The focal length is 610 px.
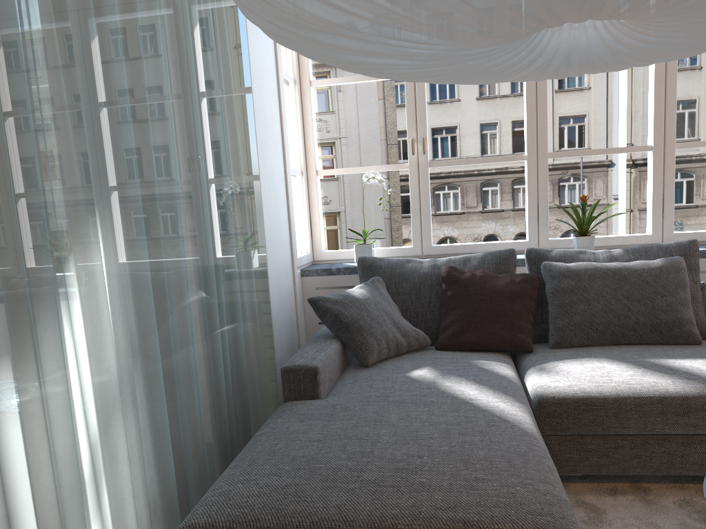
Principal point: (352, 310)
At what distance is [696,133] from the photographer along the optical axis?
151ft

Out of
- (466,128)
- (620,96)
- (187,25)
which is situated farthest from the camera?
(466,128)

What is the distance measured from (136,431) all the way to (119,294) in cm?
39

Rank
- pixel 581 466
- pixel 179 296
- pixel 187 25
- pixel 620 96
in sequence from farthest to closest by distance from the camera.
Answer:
1. pixel 620 96
2. pixel 581 466
3. pixel 187 25
4. pixel 179 296

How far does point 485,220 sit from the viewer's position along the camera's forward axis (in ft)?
188

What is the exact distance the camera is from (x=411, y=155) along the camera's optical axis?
3.61m

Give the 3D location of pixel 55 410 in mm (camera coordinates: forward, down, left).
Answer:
(1357, 222, 662)

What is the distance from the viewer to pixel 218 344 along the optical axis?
2.30 metres

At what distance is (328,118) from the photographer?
6024cm

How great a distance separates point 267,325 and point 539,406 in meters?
1.30

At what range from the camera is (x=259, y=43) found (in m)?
2.93

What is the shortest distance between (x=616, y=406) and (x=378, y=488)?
111 cm

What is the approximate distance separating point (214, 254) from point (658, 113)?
8.67 ft

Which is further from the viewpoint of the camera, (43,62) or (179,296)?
(179,296)

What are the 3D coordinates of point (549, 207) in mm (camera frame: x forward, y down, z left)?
(54528, -9188, -17604)

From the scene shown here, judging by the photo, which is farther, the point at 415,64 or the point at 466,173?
the point at 466,173

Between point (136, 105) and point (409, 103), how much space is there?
7.13 feet

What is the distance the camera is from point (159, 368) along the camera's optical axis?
1838 millimetres

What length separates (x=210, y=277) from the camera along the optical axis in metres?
2.25

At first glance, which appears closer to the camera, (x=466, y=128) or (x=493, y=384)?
(x=493, y=384)

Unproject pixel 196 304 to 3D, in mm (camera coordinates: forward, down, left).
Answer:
(2111, -19, 543)

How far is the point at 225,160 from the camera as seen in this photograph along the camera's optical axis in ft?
8.00

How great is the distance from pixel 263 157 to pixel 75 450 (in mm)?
1851
